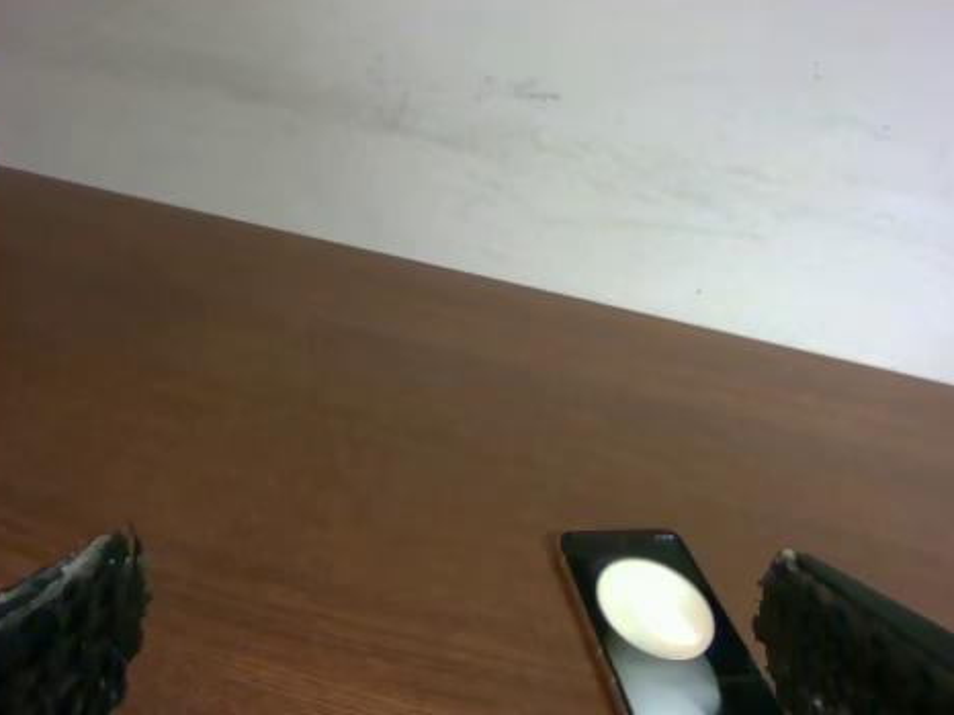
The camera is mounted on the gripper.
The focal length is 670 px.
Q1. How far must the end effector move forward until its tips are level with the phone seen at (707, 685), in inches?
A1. 4.8 inches from the fingertips.

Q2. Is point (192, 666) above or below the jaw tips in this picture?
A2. In the picture, point (192, 666) is below the jaw tips.

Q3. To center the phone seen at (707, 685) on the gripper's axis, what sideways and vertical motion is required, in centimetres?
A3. Move the gripper 10.5 centimetres to the right and 18.6 centimetres down.

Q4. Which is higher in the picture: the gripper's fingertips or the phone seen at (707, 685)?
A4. In the picture, the gripper's fingertips appear higher than the phone seen at (707, 685).

